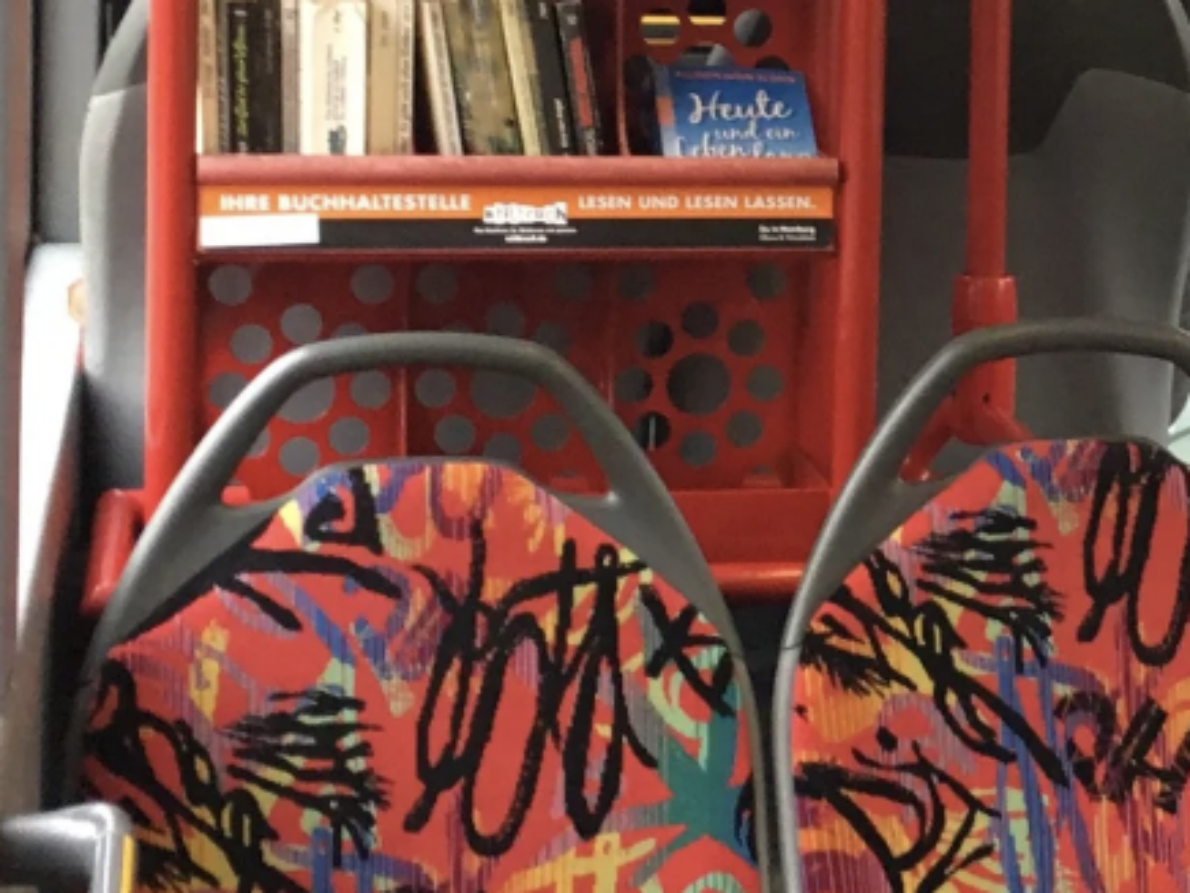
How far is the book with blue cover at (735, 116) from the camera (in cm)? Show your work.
Opposite edges: (654, 112), (812, 113)
Real size: about 13.5 cm
Apparent size = sqrt((812 - 654)^2 + (113 - 112)^2) = 158 px
Focal length: about 2520 px
Depth = focal length * real size / apparent size = 2520 * 13.5 / 158 = 215.3 cm
